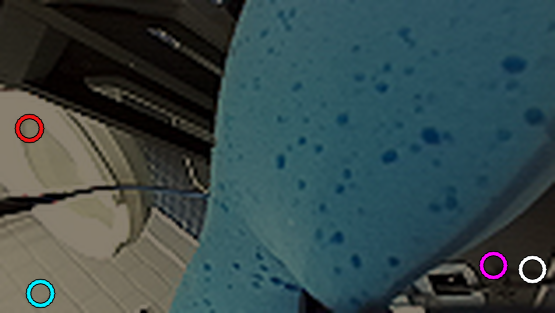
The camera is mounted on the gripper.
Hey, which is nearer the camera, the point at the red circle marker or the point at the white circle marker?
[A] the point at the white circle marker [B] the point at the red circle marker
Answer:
[A]
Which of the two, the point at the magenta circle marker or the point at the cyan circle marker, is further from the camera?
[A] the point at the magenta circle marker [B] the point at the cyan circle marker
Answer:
[B]
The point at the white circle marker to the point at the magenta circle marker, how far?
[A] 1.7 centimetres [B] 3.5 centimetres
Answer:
[B]
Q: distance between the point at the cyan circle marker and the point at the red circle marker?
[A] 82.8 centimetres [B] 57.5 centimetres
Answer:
[B]
